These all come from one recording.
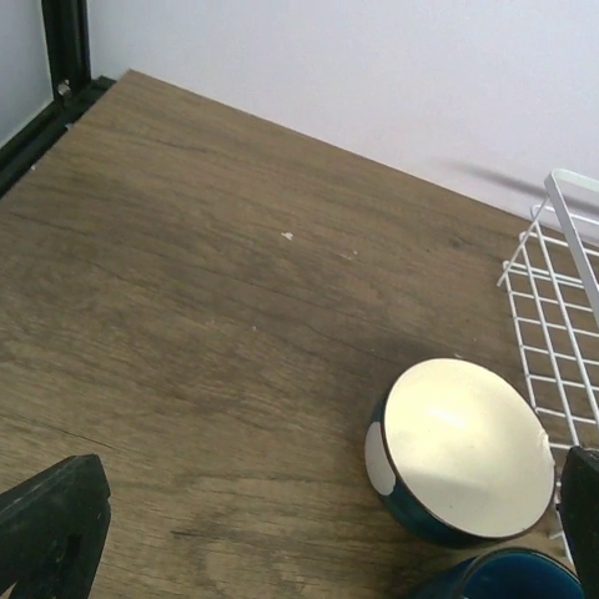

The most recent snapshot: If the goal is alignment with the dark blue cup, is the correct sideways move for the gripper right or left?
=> right
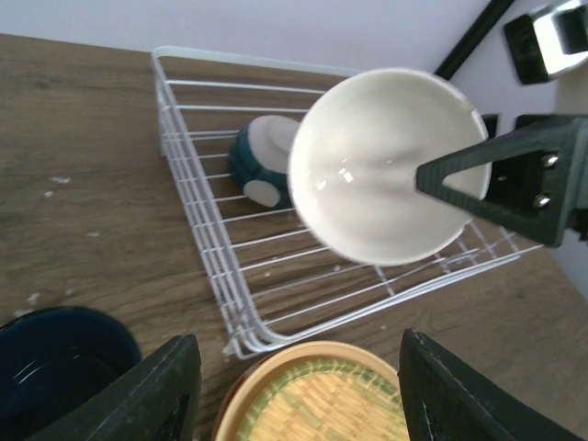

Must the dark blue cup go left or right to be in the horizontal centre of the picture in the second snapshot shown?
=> right
